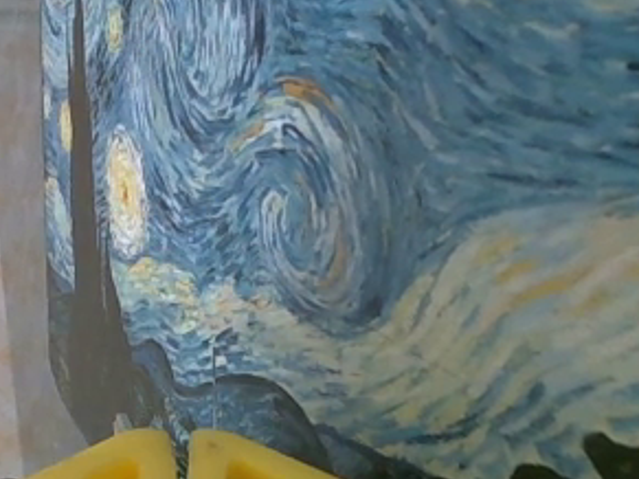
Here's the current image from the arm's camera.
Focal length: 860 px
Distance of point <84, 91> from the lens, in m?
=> 0.16 m.
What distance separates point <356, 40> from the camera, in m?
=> 0.09 m.
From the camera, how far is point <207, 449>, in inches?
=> 3 in.
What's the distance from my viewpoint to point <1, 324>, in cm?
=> 73 cm.
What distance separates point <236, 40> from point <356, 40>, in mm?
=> 26 mm.
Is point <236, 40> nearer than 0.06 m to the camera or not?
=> No.
